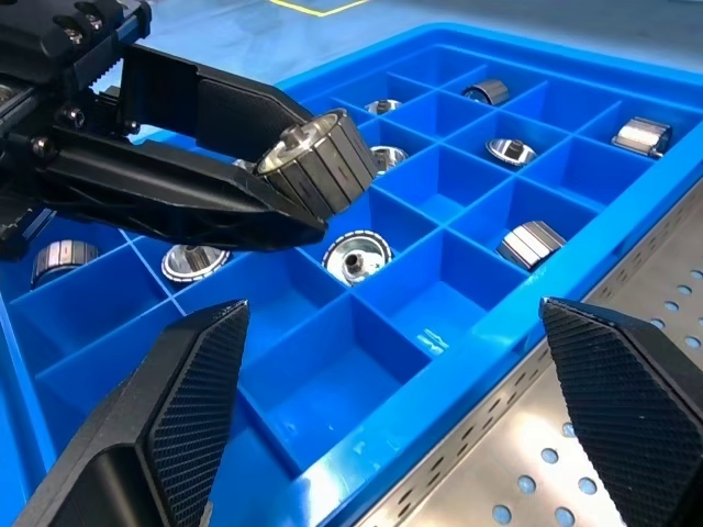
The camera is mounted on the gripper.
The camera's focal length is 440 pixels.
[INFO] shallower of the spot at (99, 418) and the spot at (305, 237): the spot at (99, 418)
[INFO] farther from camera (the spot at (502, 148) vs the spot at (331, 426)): the spot at (502, 148)
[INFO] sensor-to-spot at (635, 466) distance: 7.0 cm
